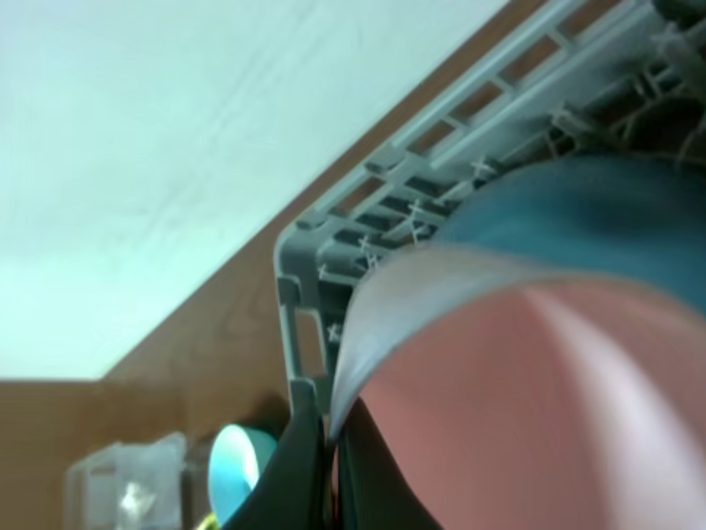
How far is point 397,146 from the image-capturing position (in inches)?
13.60

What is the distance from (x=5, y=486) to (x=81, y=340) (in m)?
0.43

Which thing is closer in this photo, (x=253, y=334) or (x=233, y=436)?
(x=233, y=436)

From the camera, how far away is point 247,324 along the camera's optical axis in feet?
2.19

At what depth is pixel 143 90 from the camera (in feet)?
1.38

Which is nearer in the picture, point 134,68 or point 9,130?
point 134,68

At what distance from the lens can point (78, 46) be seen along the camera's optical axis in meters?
0.37

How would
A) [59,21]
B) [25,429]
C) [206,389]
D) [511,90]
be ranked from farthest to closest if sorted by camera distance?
[25,429] > [206,389] > [59,21] > [511,90]

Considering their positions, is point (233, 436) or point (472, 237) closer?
point (472, 237)

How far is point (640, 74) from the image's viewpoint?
0.995ft

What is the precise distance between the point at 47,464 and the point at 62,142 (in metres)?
0.99

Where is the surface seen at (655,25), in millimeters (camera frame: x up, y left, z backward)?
(136, -171, -280)

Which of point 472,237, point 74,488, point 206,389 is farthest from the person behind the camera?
point 74,488

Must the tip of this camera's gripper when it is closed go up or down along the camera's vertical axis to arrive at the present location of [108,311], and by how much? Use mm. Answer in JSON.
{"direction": "down", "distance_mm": 51}

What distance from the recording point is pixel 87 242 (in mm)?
628

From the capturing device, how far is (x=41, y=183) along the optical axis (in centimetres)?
50.8

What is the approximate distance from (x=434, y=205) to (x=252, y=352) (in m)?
0.36

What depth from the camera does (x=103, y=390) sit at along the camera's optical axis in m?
1.19

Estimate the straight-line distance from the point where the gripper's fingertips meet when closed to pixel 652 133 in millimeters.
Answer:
299

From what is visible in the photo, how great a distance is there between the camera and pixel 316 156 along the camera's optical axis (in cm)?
55.2

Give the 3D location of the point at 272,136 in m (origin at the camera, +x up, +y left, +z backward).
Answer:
(0.138, 0.087, -0.507)

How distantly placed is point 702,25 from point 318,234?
0.984 feet

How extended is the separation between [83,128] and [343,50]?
10.37 inches

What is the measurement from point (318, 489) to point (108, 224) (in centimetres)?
62.9

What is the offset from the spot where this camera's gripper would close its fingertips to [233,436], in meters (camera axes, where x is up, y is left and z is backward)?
(-0.172, 0.138, -0.471)

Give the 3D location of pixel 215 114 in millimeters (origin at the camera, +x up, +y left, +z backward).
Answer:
(149, 136, -463)

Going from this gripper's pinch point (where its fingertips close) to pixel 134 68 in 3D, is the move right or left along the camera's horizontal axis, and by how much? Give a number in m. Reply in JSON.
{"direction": "left", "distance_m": 0.182}
